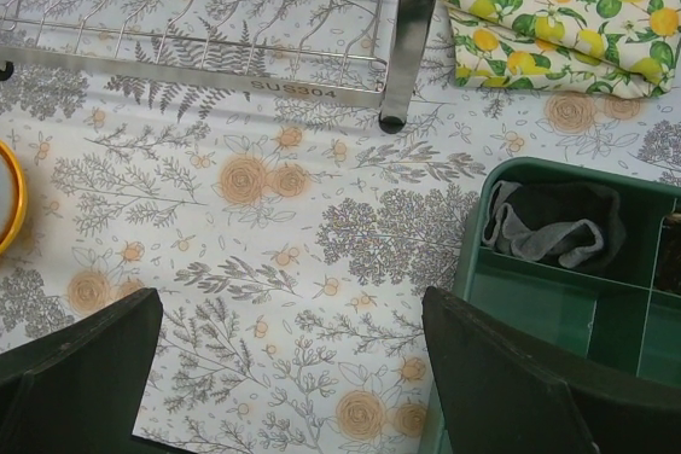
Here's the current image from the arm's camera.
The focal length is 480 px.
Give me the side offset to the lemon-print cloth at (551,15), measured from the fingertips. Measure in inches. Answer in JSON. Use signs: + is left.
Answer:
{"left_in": -7.9}
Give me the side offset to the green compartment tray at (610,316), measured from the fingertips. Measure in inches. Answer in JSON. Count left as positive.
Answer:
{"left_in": -9.1}
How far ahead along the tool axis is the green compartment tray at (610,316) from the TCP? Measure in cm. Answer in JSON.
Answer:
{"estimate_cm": 9.5}
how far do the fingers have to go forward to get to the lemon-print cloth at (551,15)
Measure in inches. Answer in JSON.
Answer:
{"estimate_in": 11.5}
